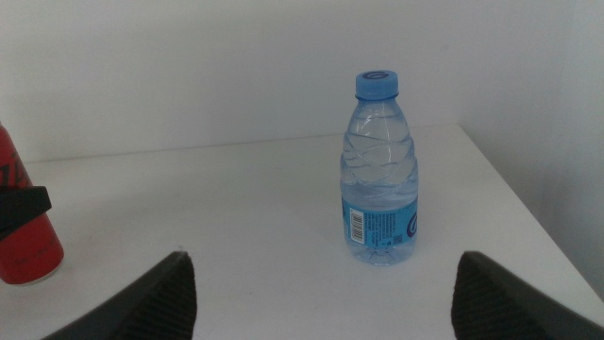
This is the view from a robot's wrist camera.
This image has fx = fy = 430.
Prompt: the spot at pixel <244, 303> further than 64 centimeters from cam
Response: Nope.

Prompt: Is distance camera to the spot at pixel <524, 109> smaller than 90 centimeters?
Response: Yep.

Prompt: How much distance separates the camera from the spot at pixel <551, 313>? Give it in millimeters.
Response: That's 83 millimeters.

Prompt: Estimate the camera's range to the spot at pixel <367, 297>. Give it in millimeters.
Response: 351 millimeters or so.

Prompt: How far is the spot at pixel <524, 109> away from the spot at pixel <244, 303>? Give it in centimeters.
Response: Approximately 50.6 centimeters.

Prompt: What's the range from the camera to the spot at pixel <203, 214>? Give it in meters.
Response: 0.480 meters or so.

